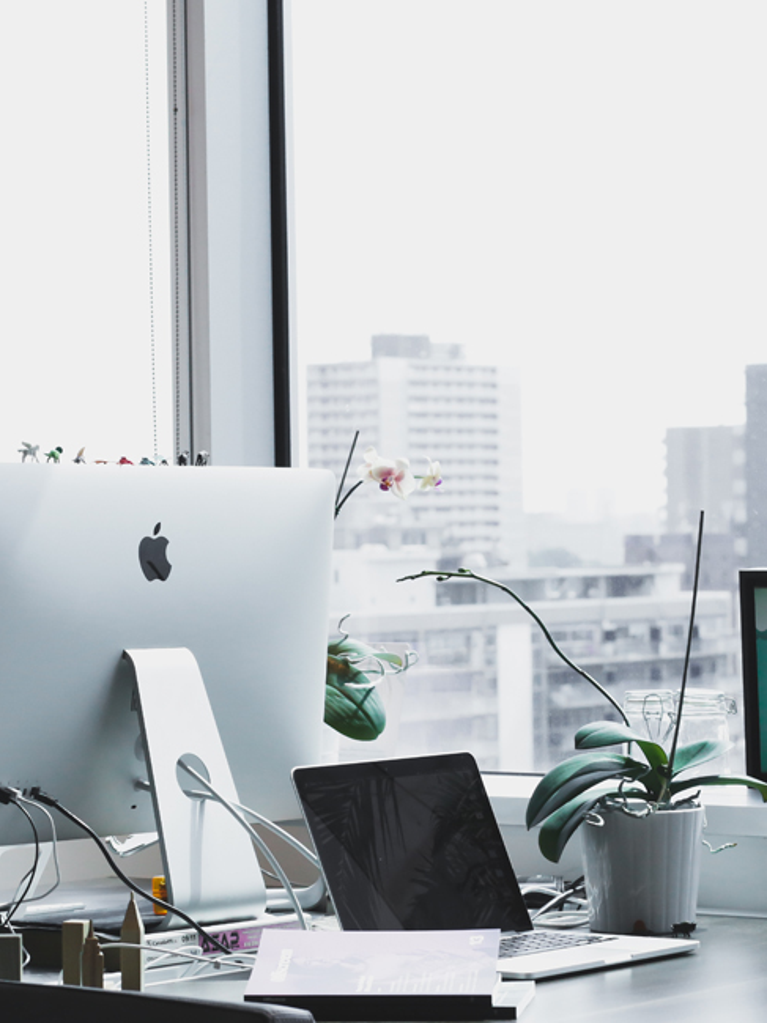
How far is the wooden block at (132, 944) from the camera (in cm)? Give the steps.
Edges: (132, 897), (130, 990)
Real span: about 9.3 cm
Apparent span = sqrt((132 - 130)^2 + (990 - 897)^2) = 93 px
Focal length: about 2910 px
Depth = focal length * real span / apparent span = 2910 * 9.3 / 93 = 291.0 cm
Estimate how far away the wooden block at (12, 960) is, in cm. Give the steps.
Edges: (11, 932), (11, 980)
Real span: about 4.6 cm
Apparent span = 980 - 932 = 48 px
Depth = focal length * real span / apparent span = 2910 * 4.6 / 48 = 278.9 cm
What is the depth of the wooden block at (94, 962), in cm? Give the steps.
Edges: (91, 930), (91, 987)
Real span: about 5.6 cm
Apparent span = 987 - 930 = 57 px
Depth = focal length * real span / apparent span = 2910 * 5.6 / 57 = 285.9 cm
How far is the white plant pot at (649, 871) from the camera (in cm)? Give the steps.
Edges: (655, 811), (654, 934)
Real span: about 14.5 cm
Apparent span = sqrt((655 - 654)^2 + (934 - 811)^2) = 123 px
Depth = focal length * real span / apparent span = 2910 * 14.5 / 123 = 343.0 cm
